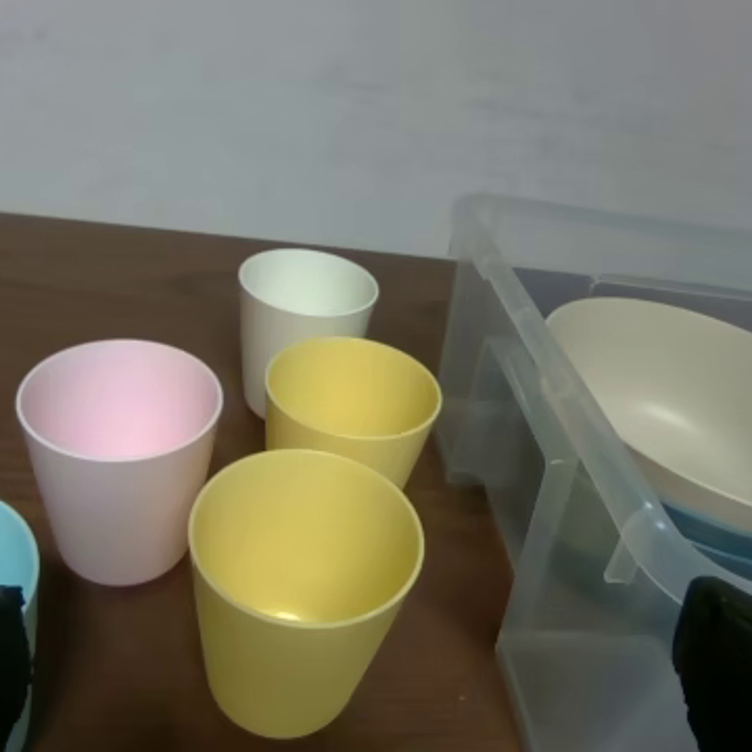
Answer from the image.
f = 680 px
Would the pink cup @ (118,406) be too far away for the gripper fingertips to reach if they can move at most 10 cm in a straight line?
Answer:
yes
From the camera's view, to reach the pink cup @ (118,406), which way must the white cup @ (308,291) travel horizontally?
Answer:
left
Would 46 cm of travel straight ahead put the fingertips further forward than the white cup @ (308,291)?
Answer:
yes
